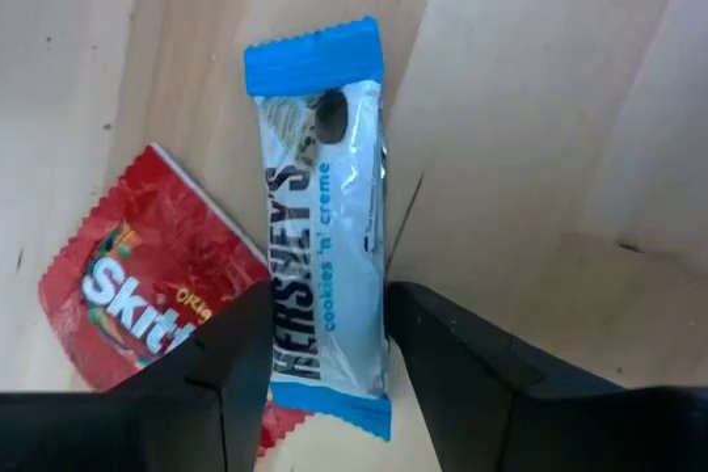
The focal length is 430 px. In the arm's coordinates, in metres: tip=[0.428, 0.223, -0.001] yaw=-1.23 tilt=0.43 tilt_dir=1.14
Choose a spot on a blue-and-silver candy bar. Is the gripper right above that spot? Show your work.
Blue-and-silver candy bar: at (323, 249)
Spot straight below the gripper: (348, 307)
Error right in the image ≈ -0.003 m
Error up in the image ≈ 0.016 m
Image right, in the arm's axes = (cos(yaw), sin(yaw)) = (cos(-1.23), sin(-1.23)) = (0.334, -0.942)
Image up, in the arm's axes = (-sin(yaw), cos(yaw)) = (0.942, 0.334)
Move = error right × image right + error up × image up = -0.003 × (0.334, -0.942) + 0.016 × (0.942, 0.334) = (0.014, 0.008) m
Goal = tip + move = (0.428, 0.223) + (0.014, 0.008) = (0.442, 0.231) m
Distance to move = √(0.014² + 0.008²) = 0.016 m
Lined up (within 0.02 m)? 0.016 < 0.02, so yes
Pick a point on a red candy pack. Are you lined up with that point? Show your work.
Red candy pack: at (154, 329)
Spot straight below the gripper: (348, 307)
Error right in the image ≈ -0.050 m
Error up in the image ≈ -0.008 m
Image right, in the arm's axes = (cos(yaw), sin(yaw)) = (cos(-1.23), sin(-1.23)) = (0.334, -0.942)
Image up, in the arm's axes = (-sin(yaw), cos(yaw)) = (0.942, 0.334)
Move = error right × image right + error up × image up = -0.050 × (0.334, -0.942) + (-0.008) × (0.942, 0.334) = (-0.024, 0.044) m
Goal = tip + move = (0.428, 0.223) + (-0.024, 0.044) = (0.404, 0.267) m
Distance to move = √((-0.024)² + 0.044²) = 0.050 m
Lined up (within 0.02 m)? 0.050 ≥ 0.02, so no
